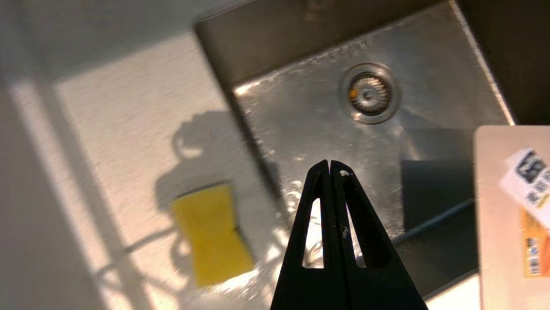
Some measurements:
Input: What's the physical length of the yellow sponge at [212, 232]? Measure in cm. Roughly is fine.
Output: 10
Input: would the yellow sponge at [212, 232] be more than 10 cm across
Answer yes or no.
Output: no
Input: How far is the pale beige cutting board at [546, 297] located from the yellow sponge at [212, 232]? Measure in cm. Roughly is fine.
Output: 38
